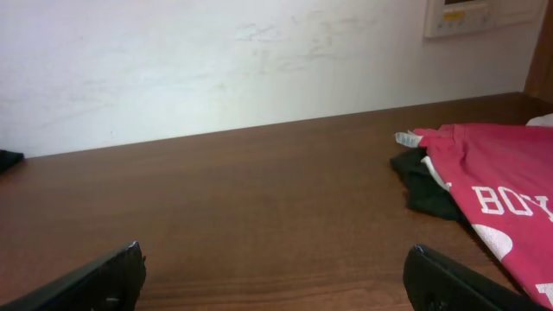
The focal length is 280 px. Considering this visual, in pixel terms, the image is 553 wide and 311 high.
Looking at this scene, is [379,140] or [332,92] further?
[332,92]

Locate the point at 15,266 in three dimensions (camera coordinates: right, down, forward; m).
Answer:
(-0.324, 0.140, 0.348)

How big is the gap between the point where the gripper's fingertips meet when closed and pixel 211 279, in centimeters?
23.1

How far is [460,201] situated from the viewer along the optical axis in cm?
32.1

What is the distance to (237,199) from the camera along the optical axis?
1.346 ft

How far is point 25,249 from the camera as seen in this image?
1.226 feet

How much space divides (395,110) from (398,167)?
0.240m

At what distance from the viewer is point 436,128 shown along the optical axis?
51.7cm

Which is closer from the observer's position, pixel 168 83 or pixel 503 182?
pixel 503 182

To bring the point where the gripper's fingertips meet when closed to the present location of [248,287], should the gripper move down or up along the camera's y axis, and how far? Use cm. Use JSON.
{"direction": "down", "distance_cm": 9.8}

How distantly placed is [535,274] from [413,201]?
0.128 m

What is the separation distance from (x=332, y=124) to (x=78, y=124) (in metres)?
0.552

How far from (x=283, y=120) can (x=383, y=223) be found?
0.353m

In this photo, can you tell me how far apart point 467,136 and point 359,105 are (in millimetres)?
233

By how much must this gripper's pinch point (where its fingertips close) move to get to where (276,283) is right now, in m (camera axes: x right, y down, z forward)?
(0.003, 0.094, 0.186)

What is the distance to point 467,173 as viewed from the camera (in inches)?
14.04

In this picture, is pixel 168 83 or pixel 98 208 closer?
pixel 98 208

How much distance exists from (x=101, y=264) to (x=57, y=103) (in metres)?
0.669

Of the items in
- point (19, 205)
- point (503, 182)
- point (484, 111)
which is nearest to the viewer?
point (503, 182)

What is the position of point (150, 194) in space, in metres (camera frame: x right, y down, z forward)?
(-0.198, 0.064, 0.449)

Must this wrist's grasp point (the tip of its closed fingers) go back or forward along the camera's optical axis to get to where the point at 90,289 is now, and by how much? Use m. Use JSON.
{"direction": "back", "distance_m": 0.027}

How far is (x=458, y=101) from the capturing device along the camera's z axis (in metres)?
0.610

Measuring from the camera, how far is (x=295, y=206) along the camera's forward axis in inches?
14.98

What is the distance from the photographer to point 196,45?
541mm

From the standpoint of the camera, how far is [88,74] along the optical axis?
21.99 inches

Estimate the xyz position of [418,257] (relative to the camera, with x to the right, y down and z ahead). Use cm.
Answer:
(4.5, 3.2, 8.7)

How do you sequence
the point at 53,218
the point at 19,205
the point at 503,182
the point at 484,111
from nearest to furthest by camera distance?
the point at 503,182
the point at 53,218
the point at 19,205
the point at 484,111
